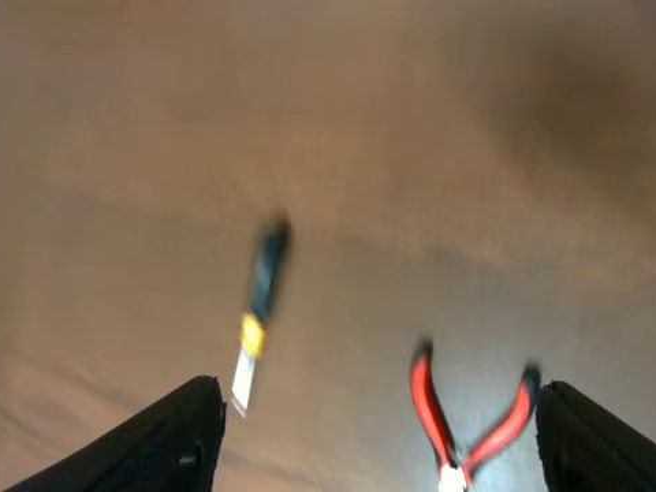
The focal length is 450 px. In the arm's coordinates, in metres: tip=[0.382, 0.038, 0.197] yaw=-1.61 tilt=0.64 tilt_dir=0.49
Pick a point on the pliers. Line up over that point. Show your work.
Pliers: pixel (458, 466)
Where the gripper would land: (491, 326)
Error right in the picture ≈ -0.022 m
Error up in the picture ≈ -0.092 m
Picture right, in the arm's axes = (cos(yaw), sin(yaw)) = (cos(-1.61), sin(-1.61)) = (-0.039, -0.999)
Picture up, in the arm's axes = (-sin(yaw), cos(yaw)) = (0.999, -0.039)
Move = error right · picture right + error up · picture up = -0.022 · (-0.039, -0.999) + (-0.092) · (0.999, -0.039) = (-0.091, 0.026) m
Goal = tip + move = (0.382, 0.038) + (-0.091, 0.026) = (0.291, 0.064) m
Distance to move = √((-0.091)² + 0.026²) = 0.095 m
Lined up already (within 0.02 m)? 0.095 ≥ 0.02, so no
